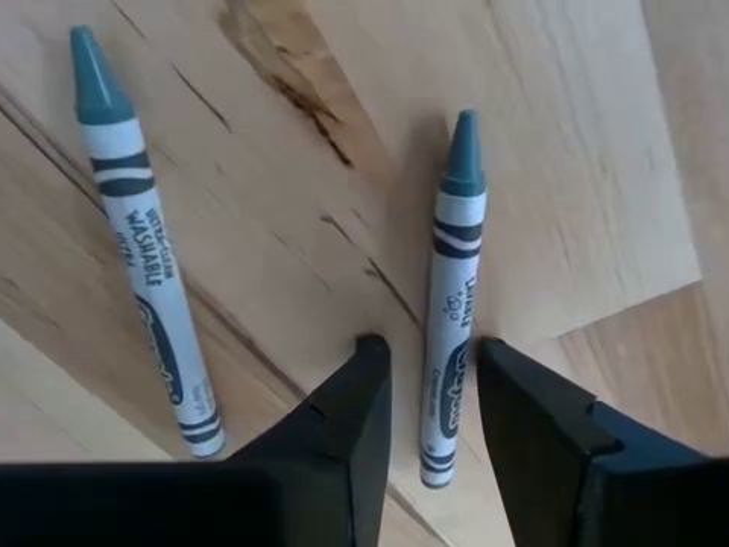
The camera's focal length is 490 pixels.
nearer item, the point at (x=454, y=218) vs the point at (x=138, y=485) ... the point at (x=138, y=485)
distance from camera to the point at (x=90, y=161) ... 3 inches
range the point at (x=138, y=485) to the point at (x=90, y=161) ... 3 inches
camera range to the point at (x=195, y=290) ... 4 inches
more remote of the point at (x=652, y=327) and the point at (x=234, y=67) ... the point at (x=652, y=327)
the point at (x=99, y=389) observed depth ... 5 inches
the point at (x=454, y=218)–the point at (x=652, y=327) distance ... 2 inches
